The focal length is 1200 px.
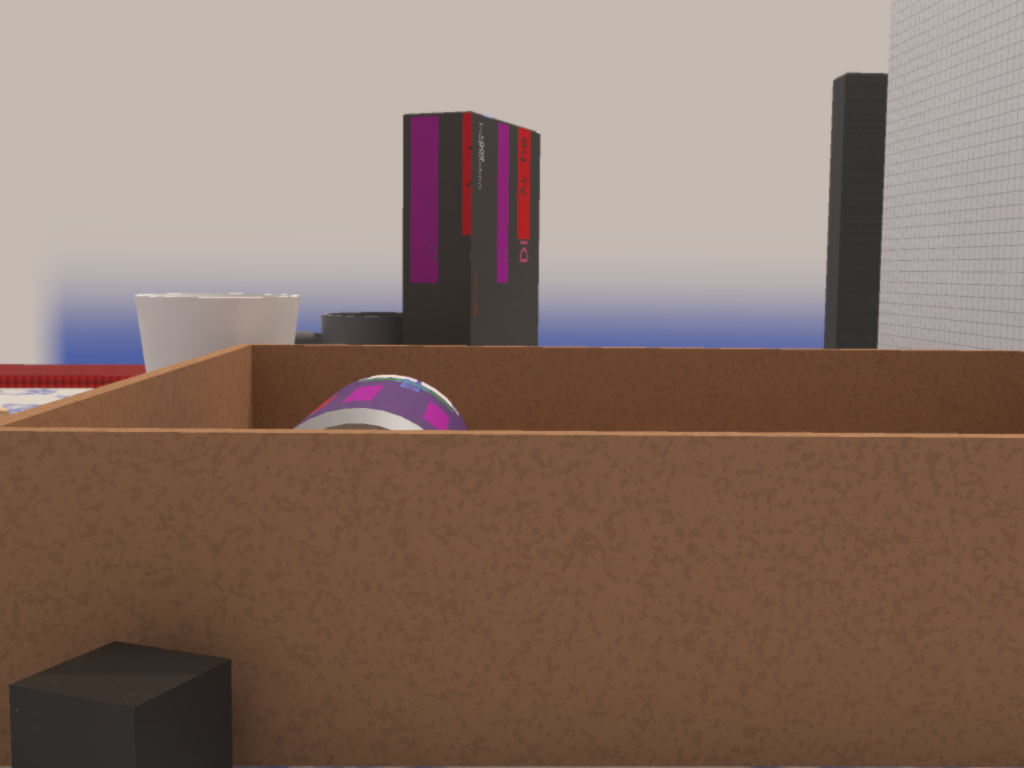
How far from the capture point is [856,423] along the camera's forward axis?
561mm

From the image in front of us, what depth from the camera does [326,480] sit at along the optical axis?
26.2cm

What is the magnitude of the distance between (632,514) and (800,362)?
0.32 meters

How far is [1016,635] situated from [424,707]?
0.13 meters

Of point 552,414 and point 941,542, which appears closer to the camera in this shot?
point 941,542

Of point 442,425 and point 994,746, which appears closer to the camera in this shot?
point 994,746

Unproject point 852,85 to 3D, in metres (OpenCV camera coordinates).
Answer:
(0.461, -0.404, 1.628)

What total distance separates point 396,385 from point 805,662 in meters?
0.21

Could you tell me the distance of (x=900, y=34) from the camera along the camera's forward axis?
3.565 feet

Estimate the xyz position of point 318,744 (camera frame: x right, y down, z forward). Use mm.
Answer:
(-43, 80, 268)

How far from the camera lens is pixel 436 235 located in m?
0.59

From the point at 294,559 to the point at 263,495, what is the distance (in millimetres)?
16

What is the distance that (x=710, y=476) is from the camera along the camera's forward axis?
10.39 inches

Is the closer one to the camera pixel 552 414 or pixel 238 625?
pixel 238 625

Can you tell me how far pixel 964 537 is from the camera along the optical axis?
0.27 meters

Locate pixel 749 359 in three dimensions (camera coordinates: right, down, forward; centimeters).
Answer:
(11.0, -1.1, 55.7)

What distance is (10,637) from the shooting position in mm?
264

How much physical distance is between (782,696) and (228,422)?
0.986 feet

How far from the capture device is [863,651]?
26.8cm

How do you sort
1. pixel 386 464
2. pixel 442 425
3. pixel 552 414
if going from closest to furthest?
pixel 386 464 → pixel 442 425 → pixel 552 414

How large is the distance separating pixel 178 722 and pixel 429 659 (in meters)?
0.06

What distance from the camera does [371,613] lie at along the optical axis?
10.44 inches

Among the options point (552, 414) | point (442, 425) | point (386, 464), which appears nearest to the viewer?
point (386, 464)
